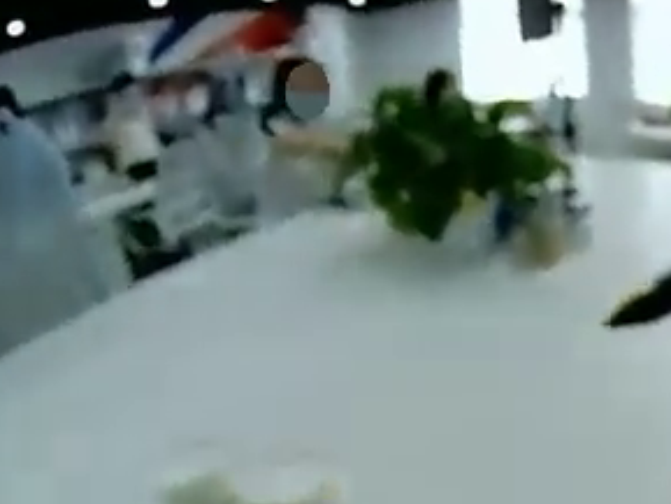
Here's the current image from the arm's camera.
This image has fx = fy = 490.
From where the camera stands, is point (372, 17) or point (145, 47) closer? Point (145, 47) is nearer the lens.
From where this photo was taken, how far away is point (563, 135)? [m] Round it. It's roughly 2.1 metres from the lens.
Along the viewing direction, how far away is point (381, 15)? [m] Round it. Depth: 6.1 metres.
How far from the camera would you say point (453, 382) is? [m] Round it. The depth is 0.5 metres.
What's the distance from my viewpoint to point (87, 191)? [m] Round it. About 4.4 metres from the camera.
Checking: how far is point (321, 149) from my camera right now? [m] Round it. The camera is 1.5 metres from point (321, 149).
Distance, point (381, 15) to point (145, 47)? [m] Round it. Just about 3.0 metres.
